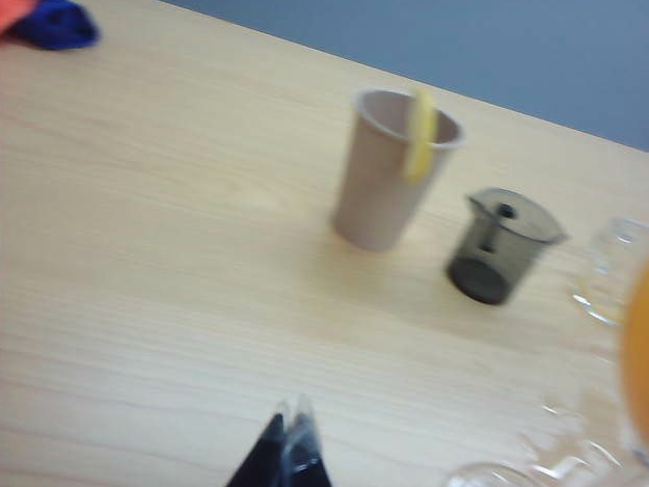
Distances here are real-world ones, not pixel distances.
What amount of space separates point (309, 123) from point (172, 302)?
0.903 ft

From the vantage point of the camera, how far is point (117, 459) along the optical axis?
18.9 centimetres

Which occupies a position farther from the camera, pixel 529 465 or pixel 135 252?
pixel 135 252

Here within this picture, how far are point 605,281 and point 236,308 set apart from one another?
317mm

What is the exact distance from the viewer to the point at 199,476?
19.2 centimetres

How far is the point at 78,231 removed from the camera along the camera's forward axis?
27.7 centimetres

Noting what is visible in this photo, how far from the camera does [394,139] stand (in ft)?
0.897

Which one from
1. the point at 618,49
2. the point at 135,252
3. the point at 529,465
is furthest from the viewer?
the point at 618,49

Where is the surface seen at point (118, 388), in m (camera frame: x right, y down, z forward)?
(-0.091, 0.064, 0.211)

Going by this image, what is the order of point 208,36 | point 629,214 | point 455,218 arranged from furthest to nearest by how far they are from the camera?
1. point 208,36
2. point 629,214
3. point 455,218

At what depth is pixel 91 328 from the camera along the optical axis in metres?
0.230

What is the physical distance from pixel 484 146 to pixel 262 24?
0.348m

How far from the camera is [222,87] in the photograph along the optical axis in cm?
48.0

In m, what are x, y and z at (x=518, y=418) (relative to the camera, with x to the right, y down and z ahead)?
(0.107, 0.097, 0.258)

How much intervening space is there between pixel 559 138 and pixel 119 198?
590 mm

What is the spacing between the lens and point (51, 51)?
17.27 inches

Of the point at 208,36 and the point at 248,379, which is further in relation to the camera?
the point at 208,36

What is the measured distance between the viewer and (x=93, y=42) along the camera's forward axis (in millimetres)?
473

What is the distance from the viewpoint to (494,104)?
2.301 ft

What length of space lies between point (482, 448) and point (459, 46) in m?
0.576

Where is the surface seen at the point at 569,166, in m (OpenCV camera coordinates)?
(0.305, -0.096, 0.584)

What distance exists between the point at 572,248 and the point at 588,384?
166mm

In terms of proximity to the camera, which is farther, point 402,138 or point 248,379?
point 402,138
